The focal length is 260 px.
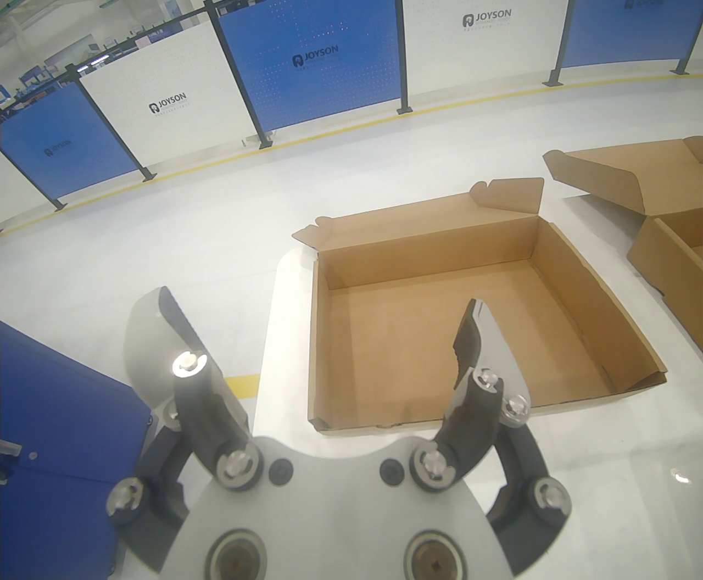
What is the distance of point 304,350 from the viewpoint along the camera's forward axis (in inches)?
14.14

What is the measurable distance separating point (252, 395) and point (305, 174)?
1863 millimetres

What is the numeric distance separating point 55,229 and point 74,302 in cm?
186.5

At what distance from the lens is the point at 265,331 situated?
4.459 feet

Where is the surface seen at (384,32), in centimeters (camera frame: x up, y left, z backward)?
(225.4, -38.3, -217.3)

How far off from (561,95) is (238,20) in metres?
3.036

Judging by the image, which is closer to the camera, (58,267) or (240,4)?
(240,4)

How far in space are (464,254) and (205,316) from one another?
1494 millimetres

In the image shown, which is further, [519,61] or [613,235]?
[519,61]

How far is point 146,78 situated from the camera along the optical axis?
2.328 meters

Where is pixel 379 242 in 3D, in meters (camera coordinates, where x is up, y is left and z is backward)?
(0.066, -0.055, -0.373)

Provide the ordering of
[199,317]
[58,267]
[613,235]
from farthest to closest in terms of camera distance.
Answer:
[58,267], [199,317], [613,235]

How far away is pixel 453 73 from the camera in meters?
2.467

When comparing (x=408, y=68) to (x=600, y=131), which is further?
(x=408, y=68)

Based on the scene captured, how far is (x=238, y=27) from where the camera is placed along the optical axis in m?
2.096

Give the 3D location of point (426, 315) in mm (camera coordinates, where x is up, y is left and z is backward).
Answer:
(-36, -117, -357)

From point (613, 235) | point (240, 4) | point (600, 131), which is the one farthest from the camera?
point (240, 4)

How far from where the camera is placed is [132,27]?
2151 mm

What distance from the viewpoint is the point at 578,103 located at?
2.158 meters

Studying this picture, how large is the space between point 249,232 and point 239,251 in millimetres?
207

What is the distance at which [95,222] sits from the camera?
8.789 feet

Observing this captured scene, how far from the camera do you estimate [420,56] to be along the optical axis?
92.16 inches

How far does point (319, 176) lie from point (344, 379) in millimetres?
2167
